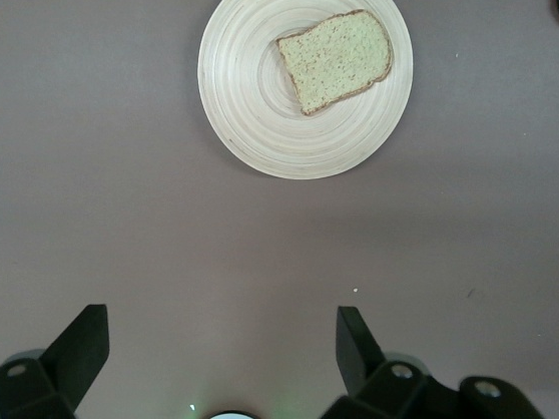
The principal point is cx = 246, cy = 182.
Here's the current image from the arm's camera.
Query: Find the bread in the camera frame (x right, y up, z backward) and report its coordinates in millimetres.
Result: (126, 175, -547)
